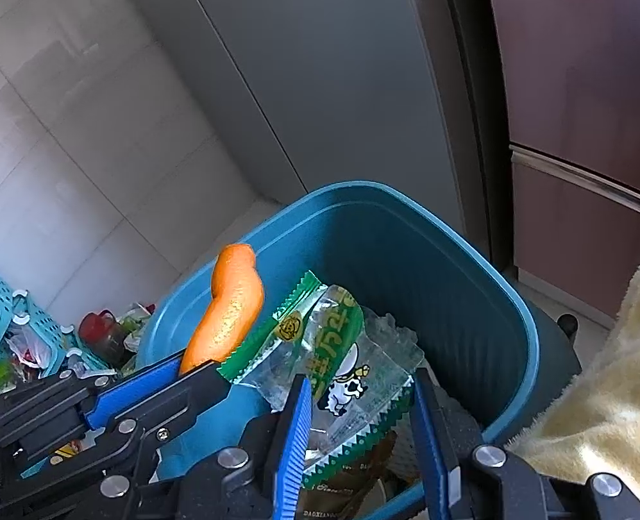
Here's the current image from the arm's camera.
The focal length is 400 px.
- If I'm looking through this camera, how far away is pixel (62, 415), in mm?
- Looks like 133 millimeters.
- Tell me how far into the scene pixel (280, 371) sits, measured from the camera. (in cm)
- Somewhere near 14.5 centimeters.
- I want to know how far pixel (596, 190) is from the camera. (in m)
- About 0.459 meters.
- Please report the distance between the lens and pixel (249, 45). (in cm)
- Around 68.3 centimeters.
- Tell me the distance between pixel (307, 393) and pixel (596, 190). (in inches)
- That's roughly 21.6 inches.
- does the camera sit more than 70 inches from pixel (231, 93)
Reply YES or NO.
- NO
